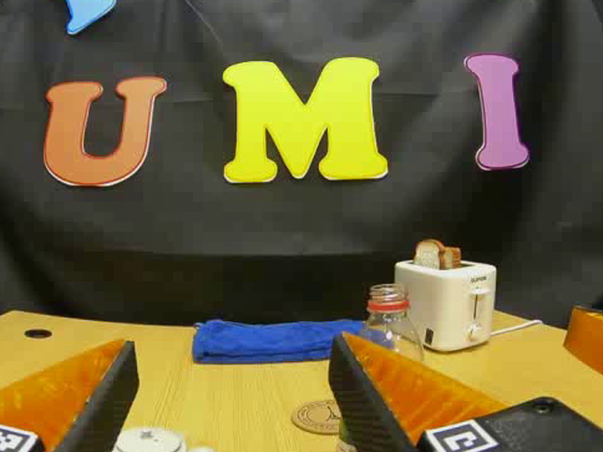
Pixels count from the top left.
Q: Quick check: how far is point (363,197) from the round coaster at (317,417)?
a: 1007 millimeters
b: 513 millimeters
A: b
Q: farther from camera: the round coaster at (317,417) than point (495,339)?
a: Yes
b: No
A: b
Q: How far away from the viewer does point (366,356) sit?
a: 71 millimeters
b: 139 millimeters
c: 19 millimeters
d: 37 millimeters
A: b
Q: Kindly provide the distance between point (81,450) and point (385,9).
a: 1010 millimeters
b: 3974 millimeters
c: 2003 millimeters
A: a
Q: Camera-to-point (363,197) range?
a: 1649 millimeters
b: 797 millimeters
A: b
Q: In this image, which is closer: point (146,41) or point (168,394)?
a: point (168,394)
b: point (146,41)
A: a
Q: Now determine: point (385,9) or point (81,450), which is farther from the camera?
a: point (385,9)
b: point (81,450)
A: a
